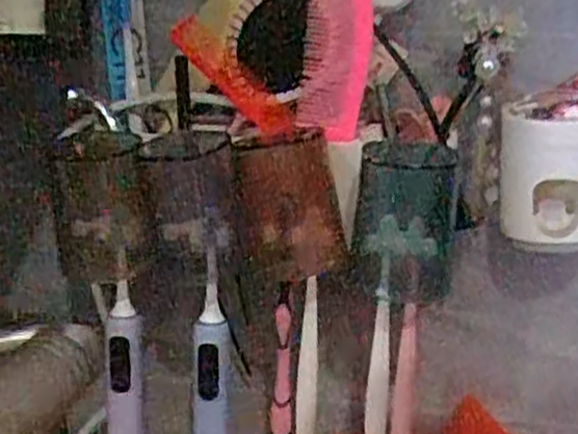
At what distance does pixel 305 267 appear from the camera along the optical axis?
1.820 ft

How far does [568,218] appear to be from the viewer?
55.0 cm

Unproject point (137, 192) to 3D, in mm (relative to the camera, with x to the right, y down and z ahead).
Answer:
(-104, -17, 532)

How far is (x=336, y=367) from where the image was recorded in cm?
63.0

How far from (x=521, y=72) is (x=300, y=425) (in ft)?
0.98

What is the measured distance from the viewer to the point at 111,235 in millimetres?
547

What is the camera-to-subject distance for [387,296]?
0.51 metres

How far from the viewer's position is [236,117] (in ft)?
1.84

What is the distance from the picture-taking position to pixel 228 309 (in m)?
0.55

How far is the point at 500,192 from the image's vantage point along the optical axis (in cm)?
57.2

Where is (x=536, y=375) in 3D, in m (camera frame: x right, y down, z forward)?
(0.197, 0.126, 0.615)

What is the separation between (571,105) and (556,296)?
0.15 m

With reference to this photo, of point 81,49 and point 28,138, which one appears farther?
point 81,49

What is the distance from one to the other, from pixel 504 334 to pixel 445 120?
0.18 metres

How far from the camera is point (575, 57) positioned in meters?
0.56

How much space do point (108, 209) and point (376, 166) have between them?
0.19m

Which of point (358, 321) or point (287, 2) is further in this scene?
point (358, 321)

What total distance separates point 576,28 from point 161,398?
44.2 centimetres

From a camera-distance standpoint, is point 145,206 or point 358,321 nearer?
point 145,206

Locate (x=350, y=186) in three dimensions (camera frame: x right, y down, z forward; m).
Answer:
(0.044, -0.021, 0.548)

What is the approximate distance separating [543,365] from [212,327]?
267 mm
